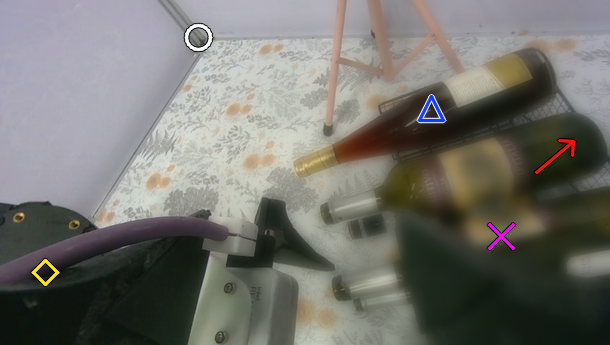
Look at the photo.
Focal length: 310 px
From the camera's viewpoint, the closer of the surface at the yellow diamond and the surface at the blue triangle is the surface at the yellow diamond.
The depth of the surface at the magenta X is 0.279 meters.
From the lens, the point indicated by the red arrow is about 0.299 meters away.
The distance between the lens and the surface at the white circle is 1.010 meters.
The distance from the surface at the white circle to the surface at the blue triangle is 0.896 meters.
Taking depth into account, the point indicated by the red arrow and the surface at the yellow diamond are 0.398 meters apart.
